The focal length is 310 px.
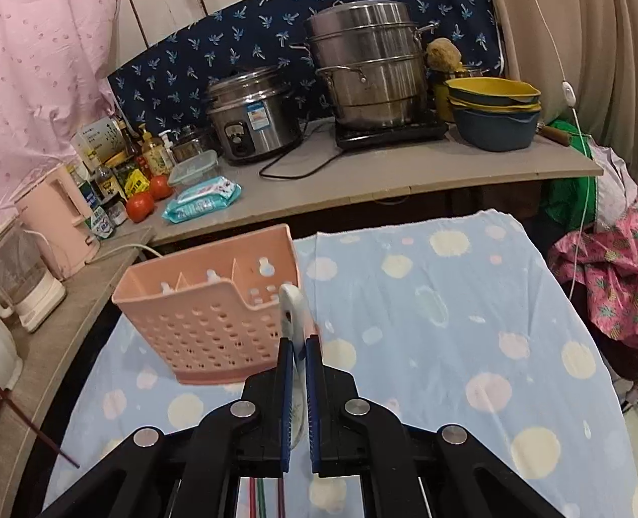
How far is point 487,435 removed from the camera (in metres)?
0.218

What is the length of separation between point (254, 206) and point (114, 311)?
0.354 m

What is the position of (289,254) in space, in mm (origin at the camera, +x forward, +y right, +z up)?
(312, -29, 4)

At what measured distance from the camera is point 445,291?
1.202 feet

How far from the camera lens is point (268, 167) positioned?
793mm

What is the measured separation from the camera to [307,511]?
0.202 meters

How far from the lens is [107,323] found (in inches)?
18.65

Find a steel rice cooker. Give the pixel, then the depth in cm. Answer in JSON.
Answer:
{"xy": [253, 118], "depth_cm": 76.1}

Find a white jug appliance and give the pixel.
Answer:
(18, 279)

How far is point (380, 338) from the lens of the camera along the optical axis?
0.336m

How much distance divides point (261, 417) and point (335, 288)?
34.7 centimetres

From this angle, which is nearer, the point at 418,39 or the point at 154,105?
the point at 418,39

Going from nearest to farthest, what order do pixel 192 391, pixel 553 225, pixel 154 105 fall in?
1. pixel 192 391
2. pixel 553 225
3. pixel 154 105

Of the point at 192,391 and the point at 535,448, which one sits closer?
the point at 535,448

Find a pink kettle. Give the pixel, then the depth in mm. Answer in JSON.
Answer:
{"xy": [56, 219], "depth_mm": 519}

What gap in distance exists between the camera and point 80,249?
58.4 centimetres

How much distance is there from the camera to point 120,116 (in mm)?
1011

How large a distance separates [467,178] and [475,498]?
58.3 centimetres

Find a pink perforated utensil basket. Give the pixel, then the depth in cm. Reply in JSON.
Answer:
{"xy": [210, 304], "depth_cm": 26.0}

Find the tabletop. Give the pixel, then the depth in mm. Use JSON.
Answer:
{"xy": [449, 334], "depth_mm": 317}

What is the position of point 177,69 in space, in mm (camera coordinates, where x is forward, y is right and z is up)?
(902, -502, 704)

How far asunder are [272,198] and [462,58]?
0.771 metres

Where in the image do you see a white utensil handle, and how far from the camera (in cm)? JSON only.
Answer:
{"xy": [294, 307], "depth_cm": 13.0}
